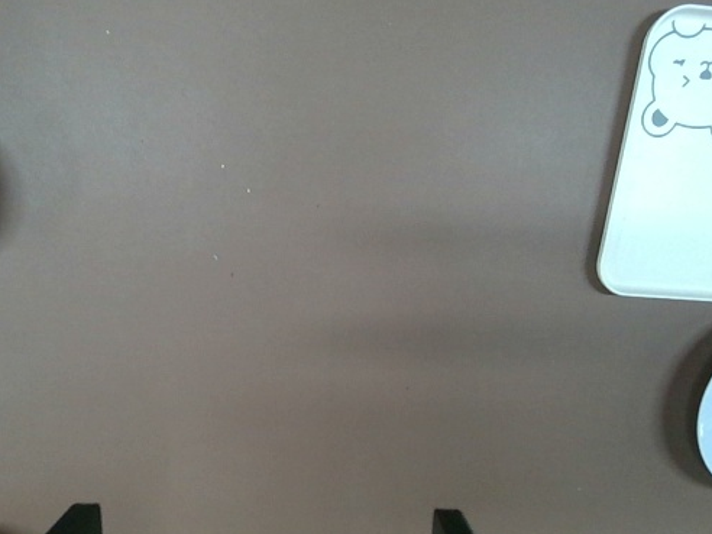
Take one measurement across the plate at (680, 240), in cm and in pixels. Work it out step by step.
True span ≈ 27.4 cm
Opposite edges: (680, 7), (680, 298)
Span in the image = 298 − 7 = 291 px
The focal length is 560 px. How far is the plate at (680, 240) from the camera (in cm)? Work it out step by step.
Depth = focal length × true span ÷ span in the image = 560 × 27.4 ÷ 291 = 52.7 cm
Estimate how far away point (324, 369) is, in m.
0.580
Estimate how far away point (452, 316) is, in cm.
57.2
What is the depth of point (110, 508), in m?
0.607
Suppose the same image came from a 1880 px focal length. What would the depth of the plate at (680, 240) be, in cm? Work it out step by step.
Depth = focal length × true span ÷ span in the image = 1880 × 27.4 ÷ 291 = 177.0 cm
